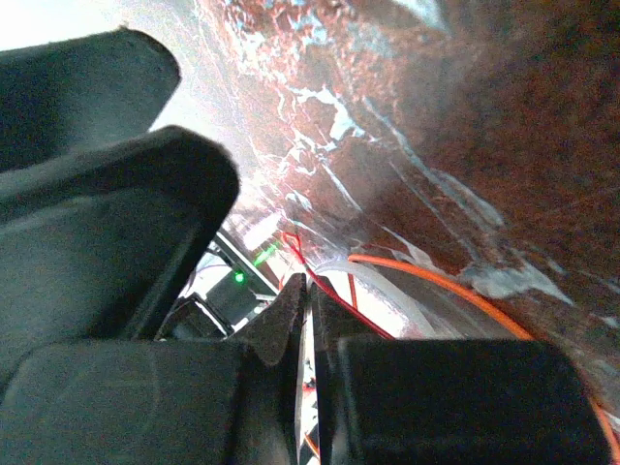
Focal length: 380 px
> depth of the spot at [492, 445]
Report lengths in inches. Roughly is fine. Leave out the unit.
1
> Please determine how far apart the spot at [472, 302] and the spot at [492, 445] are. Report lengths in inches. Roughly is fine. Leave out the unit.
2
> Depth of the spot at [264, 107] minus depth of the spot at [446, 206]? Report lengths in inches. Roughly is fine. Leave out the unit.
1
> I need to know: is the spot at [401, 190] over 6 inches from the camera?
nope
